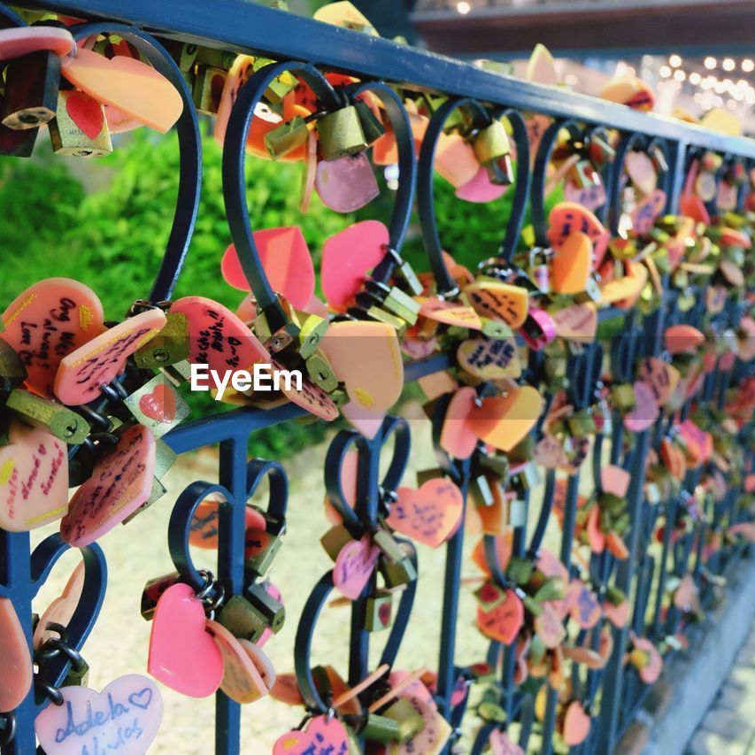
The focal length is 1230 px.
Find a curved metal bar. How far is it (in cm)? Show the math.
Pixel: (185, 150)
Endpoints: (140, 28), (172, 294)
Span in pixels = sqrt((172 - 140)^2 + (294 - 28)^2) = 268 px
Actual span ≈ 13.9 cm
Depth = focal length * actual span / span in pixels = 1230 * 13.9 / 268 = 63.8 cm
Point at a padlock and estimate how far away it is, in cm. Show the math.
Pixel: (49, 416)
Endpoints: (8, 396), (88, 435)
Span in pixels = sqrt((88 - 8)^2 + (435 - 396)^2) = 89 px
Actual span ≈ 4.1 cm
Depth = focal length * actual span / span in pixels = 1230 * 4.1 / 89 = 56.7 cm
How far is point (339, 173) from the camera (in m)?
0.753
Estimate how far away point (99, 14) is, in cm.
56.4
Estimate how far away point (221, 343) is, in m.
0.656
